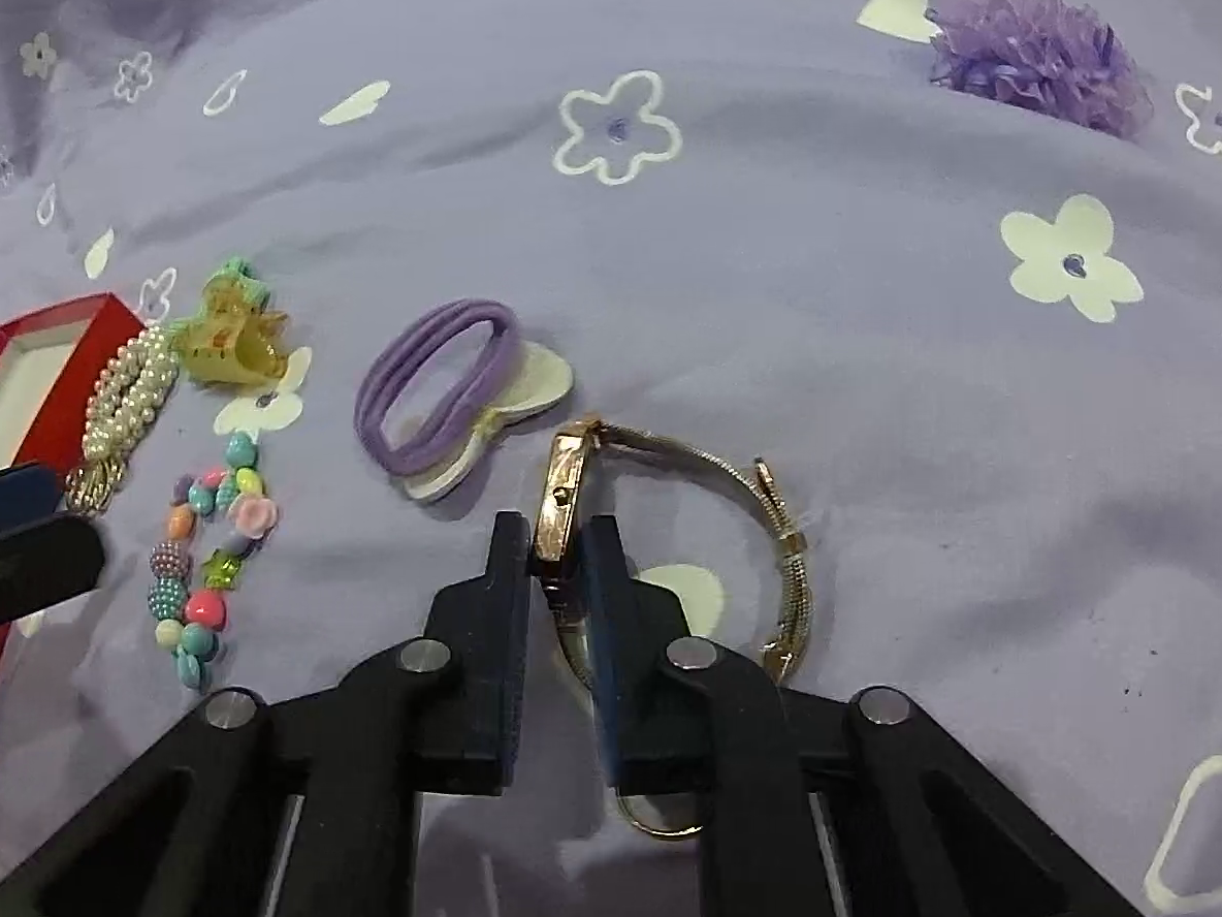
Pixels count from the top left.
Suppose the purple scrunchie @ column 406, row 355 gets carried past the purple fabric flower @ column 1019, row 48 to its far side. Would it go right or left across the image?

Right

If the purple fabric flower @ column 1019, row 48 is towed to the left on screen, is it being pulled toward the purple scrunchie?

Yes

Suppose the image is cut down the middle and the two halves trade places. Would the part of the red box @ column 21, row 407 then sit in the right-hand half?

Yes

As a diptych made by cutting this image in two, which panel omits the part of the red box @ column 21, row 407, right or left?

Right

